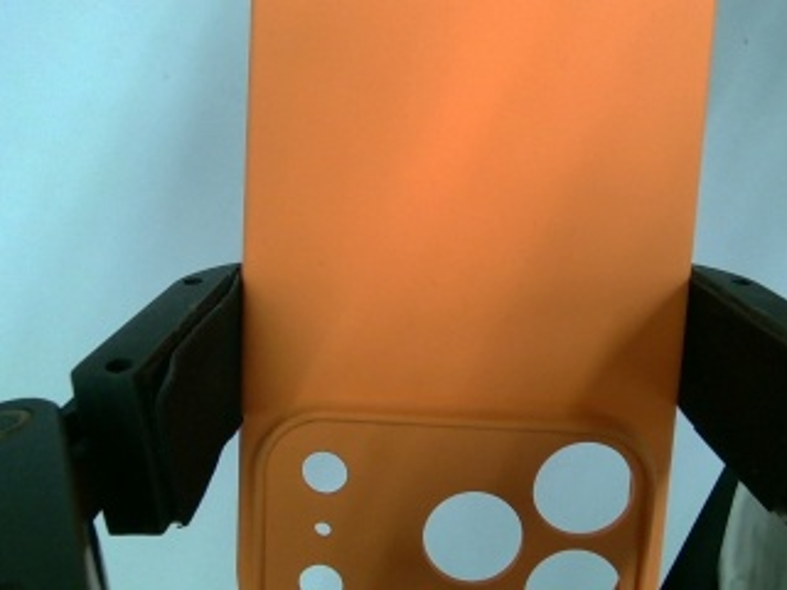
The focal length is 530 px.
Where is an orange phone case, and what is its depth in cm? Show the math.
Pixel: (478, 129)
Opposite edges: (246, 290), (684, 298)
Apparent size = √((684 - 246)² + (298 - 290)²) = 438 px
Actual size ≈ 6.9 cm
Depth = focal length · actual size / apparent size = 530 · 6.9 / 438 = 8.3 cm
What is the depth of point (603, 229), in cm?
8.2
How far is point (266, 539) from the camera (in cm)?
8.4
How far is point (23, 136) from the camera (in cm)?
18.8
